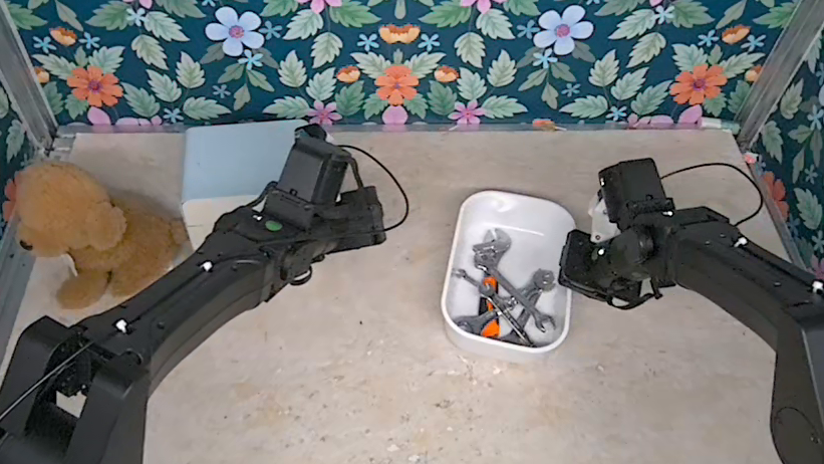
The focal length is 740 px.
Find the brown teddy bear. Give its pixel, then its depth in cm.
(54, 208), 89.7 cm
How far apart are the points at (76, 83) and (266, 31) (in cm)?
33.3
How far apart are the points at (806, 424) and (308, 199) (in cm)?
43.5
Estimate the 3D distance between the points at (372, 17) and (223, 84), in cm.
27.4
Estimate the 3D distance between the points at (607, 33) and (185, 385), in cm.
80.5
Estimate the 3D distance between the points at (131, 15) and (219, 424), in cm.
60.3
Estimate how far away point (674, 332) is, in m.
0.990
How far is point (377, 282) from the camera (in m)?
1.045
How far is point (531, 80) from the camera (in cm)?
119.7
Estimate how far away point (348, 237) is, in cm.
82.0
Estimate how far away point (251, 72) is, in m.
1.181
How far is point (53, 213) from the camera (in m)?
0.893
